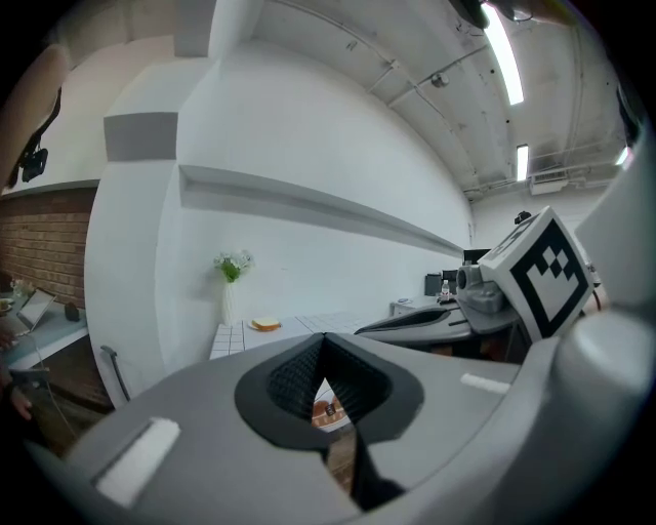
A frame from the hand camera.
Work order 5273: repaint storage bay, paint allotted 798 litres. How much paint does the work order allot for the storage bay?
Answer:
The work order allots 798 litres of paint.
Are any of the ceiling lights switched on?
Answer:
Yes, they are on.
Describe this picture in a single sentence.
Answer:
A wide-angle view past a grey gripper shows a white-walled room with a tiled counter holding a vase of white flowers, and a cube with a black-and-white marker at the right.
What margin of depth does the spot at pixel (417, 214) have over the spot at pixel (200, 289)? [mm] Return JSON.
Answer:
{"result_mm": 770}
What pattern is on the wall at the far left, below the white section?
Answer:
Brown brickwork
